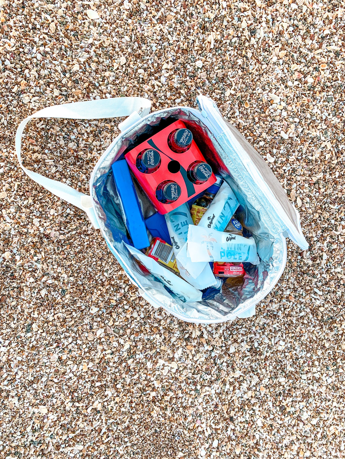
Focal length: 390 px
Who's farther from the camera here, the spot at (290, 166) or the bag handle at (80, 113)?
The spot at (290, 166).
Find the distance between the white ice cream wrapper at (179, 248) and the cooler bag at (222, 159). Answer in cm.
18.4 centimetres.
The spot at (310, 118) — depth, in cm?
79.9 centimetres.
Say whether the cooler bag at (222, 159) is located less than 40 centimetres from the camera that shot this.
No.
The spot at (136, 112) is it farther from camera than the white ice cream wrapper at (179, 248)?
No.
